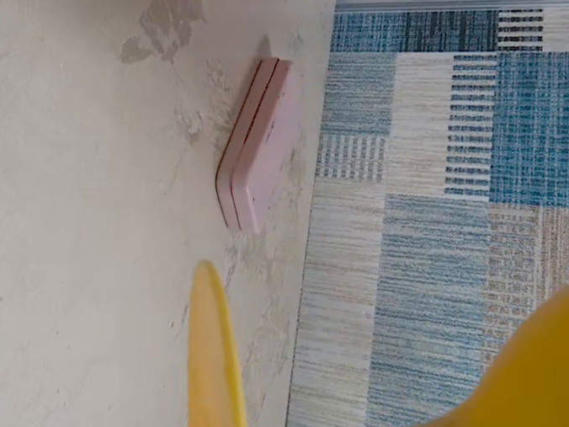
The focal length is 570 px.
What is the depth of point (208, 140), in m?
0.442
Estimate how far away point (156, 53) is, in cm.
35.3
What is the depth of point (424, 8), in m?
0.881
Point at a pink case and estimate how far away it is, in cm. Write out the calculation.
Pixel: (267, 127)
Opposite edges: (231, 228), (289, 61)
Size in the image = √((289 - 231)² + (228 - 61)²) = 177 px
Physical size ≈ 16.1 cm
Depth = focal length × physical size / size in the image = 570 × 16.1 / 177 = 51.8 cm
